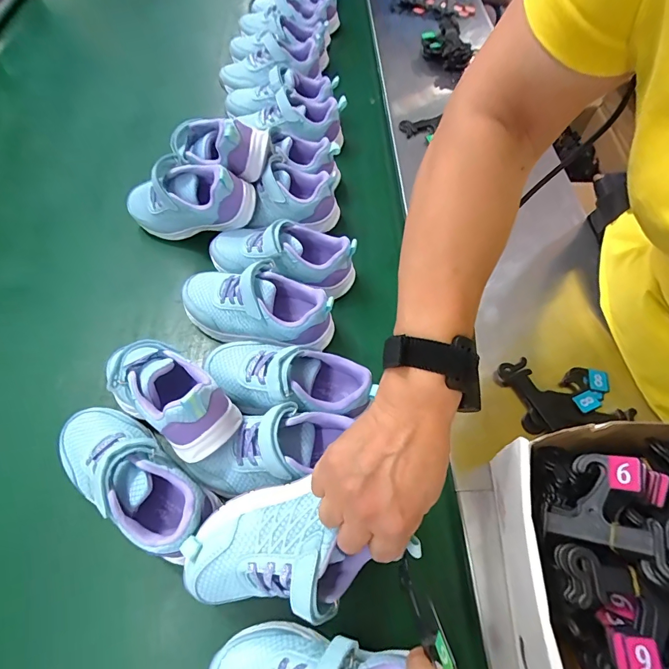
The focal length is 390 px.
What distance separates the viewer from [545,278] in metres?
0.537

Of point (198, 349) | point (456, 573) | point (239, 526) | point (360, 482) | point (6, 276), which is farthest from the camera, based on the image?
point (6, 276)

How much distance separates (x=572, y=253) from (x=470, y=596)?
437 mm

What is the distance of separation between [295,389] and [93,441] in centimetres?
19.3

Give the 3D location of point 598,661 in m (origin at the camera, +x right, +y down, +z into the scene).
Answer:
(0.194, 0.241, 0.290)

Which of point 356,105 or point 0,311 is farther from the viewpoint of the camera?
point 356,105

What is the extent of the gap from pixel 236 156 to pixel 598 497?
49.1 centimetres

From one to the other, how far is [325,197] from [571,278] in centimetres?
34.0

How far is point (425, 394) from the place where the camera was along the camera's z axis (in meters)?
0.255

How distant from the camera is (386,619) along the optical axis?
1.131 feet

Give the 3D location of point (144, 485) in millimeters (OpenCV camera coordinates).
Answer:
(-157, 126, 327)

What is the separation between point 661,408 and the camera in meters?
0.369

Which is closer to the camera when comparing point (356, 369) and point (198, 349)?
point (356, 369)

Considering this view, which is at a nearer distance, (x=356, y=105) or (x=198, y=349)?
(x=198, y=349)

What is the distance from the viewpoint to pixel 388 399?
0.265m

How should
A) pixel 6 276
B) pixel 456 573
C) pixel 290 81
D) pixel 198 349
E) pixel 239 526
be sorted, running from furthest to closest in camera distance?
pixel 290 81
pixel 6 276
pixel 198 349
pixel 456 573
pixel 239 526

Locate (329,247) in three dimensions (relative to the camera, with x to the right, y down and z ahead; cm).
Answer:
(-0.6, -10.7, 48.2)

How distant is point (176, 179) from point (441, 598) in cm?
52.5

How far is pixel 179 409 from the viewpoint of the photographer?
310 millimetres

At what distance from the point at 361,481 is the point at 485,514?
0.174m

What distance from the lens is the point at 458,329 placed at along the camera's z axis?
257 mm

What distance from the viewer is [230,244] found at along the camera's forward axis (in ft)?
1.584

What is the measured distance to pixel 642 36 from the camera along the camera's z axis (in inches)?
7.18
